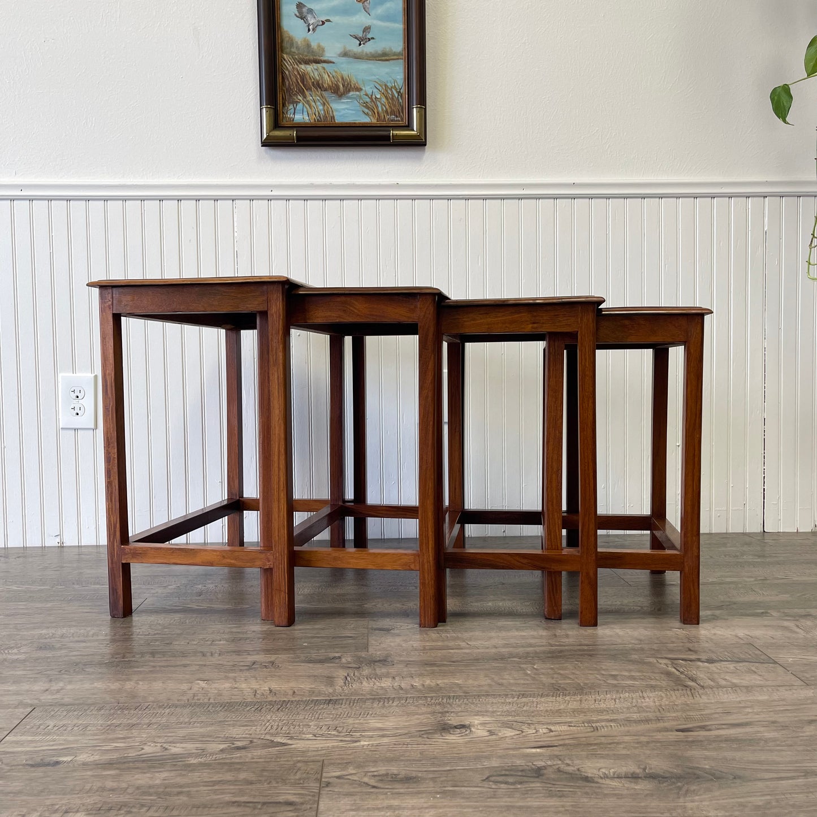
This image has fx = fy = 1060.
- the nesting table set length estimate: 3 feet
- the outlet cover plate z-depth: 7 feet
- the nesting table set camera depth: 6 feet
